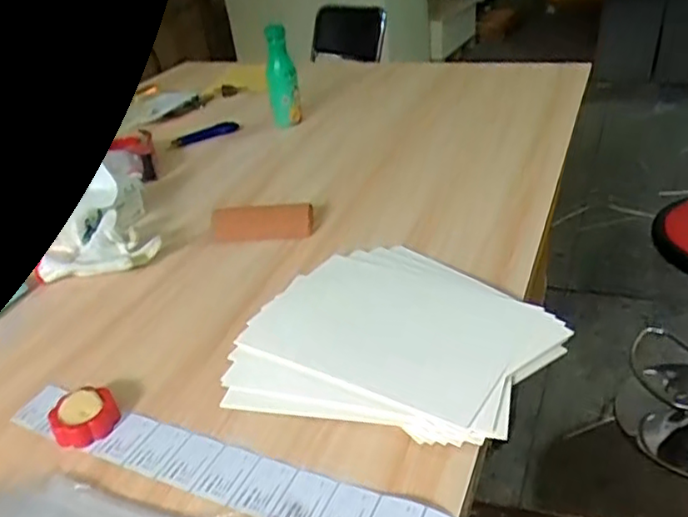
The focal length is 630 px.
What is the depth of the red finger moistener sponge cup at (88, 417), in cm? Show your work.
Edge pixels: (52, 433), (116, 401)
Actual size ≈ 7.5 cm
Size in pixels = √((116 − 52)² + (433 − 401)²) = 72 px
Distance = focal length × actual size / size in pixels = 630 × 7.5 / 72 = 65.6 cm
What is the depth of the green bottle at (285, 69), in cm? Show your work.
Edge pixels: (274, 23), (289, 127)
Actual size ≈ 21.9 cm
Size in pixels = √((289 − 274)² + (127 − 23)²) = 105 px
Distance = focal length × actual size / size in pixels = 630 × 21.9 / 105 = 131.4 cm
